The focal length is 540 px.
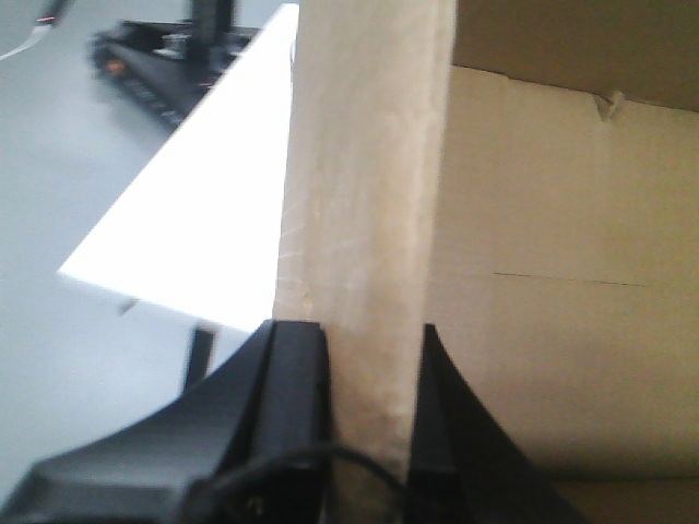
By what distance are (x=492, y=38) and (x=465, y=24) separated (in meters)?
0.021

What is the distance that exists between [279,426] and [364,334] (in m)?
0.020

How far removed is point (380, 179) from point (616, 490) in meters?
0.329

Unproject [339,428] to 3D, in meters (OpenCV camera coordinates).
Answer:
(0.000, 0.033, 0.093)

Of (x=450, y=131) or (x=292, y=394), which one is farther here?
(x=450, y=131)

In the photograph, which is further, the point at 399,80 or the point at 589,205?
the point at 589,205

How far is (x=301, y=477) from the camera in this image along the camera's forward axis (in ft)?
0.257

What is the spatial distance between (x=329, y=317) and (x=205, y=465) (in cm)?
5.2

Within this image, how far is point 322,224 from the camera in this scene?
0.133 metres

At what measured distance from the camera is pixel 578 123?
1.210 ft

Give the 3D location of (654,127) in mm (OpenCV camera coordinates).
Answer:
(226, -78, 386)

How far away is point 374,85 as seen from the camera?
0.104 m

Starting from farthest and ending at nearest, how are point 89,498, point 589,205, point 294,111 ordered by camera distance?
point 589,205
point 294,111
point 89,498

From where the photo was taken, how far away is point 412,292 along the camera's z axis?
0.264 feet

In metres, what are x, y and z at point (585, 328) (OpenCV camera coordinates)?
(0.161, 0.059, 0.352)

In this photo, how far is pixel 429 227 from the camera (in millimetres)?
81

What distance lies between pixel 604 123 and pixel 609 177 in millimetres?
42

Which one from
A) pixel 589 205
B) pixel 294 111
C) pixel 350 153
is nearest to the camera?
pixel 350 153

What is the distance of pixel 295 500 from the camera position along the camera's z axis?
79mm

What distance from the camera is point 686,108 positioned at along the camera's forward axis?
391 mm

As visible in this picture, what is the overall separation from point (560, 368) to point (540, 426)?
0.125 feet

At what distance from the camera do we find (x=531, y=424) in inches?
13.05

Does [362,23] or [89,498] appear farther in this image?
[362,23]
